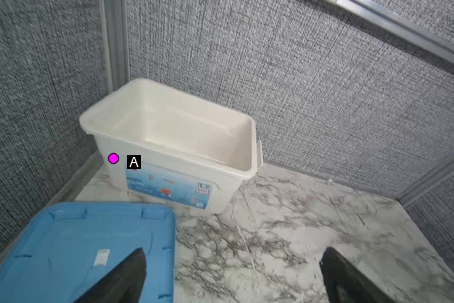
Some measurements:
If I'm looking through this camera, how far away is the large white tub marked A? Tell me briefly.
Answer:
345 mm.
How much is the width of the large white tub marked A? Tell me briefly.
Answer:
About 317 mm across.
